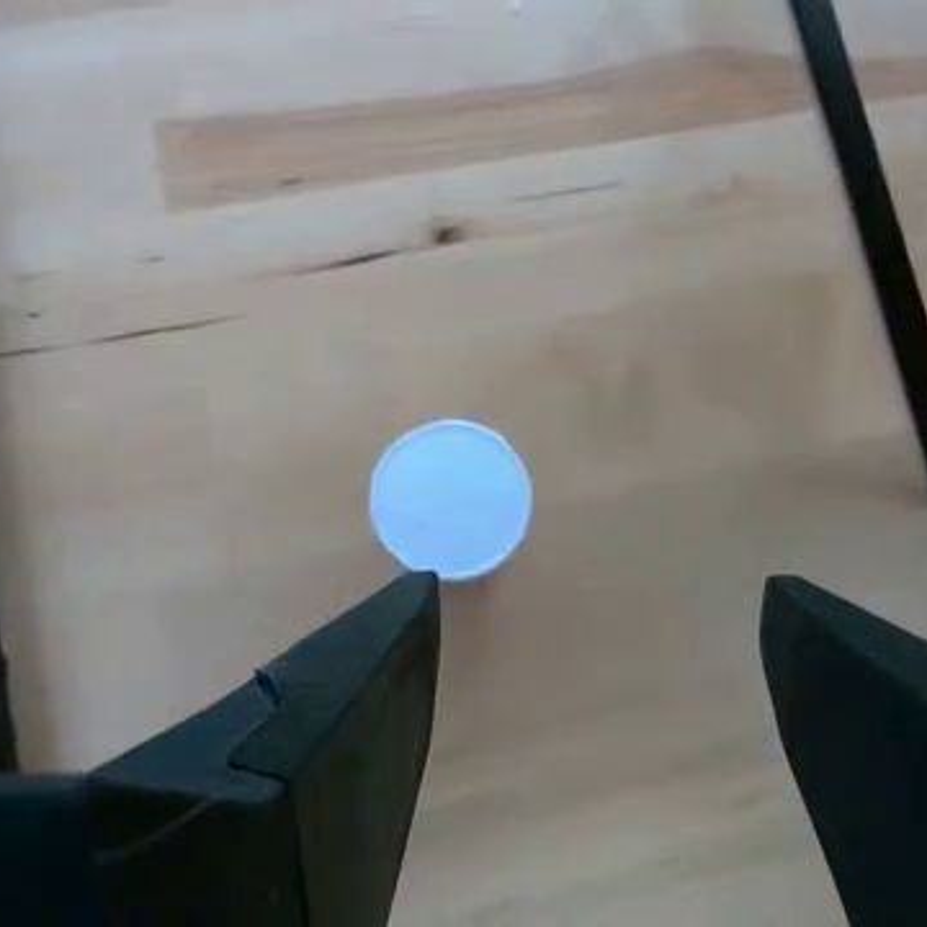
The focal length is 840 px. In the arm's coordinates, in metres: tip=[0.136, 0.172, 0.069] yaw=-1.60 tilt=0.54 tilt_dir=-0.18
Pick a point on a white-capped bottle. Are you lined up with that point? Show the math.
White-capped bottle: at (451, 498)
Where the gripper would land: (549, 622)
Offset right in the picture ≈ -0.023 m
Offset up in the picture ≈ 0.020 m
Picture right, in the arm's axes = (cos(yaw), sin(yaw)) = (cos(-1.60), sin(-1.60)) = (-0.029, -1.000)
Picture up, in the arm's axes = (-sin(yaw), cos(yaw)) = (1.000, -0.029)
Move = offset right × picture right + offset up × picture up = -0.023 × (-0.029, -1.000) + 0.020 × (1.000, -0.029) = (0.021, 0.022) m
New position = tip + move = (0.136, 0.172) + (0.021, 0.022) = (0.157, 0.194) m
Distance to move = √(0.021² + 0.022²) = 0.030 m
Lined up (within 0.02 m)? 0.030 ≥ 0.02, so no
